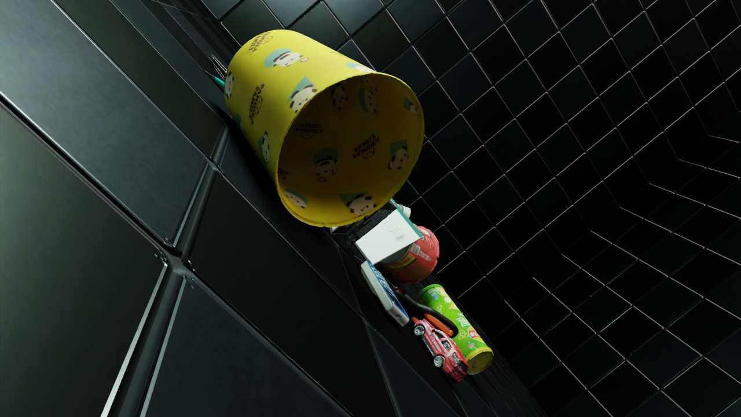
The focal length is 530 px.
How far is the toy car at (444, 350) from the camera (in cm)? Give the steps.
Edges: (415, 318), (458, 382)
Actual span across the line of sight ≈ 12.6 cm
Span in the image = √((458 − 415)² + (382 − 318)²) = 77 px
Distance = focal length × actual span / span in the image = 530 × 12.6 / 77 = 86.7 cm
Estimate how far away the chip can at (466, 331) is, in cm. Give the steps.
Edges: (428, 285), (484, 369)
Actual span across the line of sight ≈ 22.4 cm
Span in the image = √((484 − 428)² + (369 − 285)²) = 101 px
Distance = focal length × actual span / span in the image = 530 × 22.4 / 101 = 117.5 cm
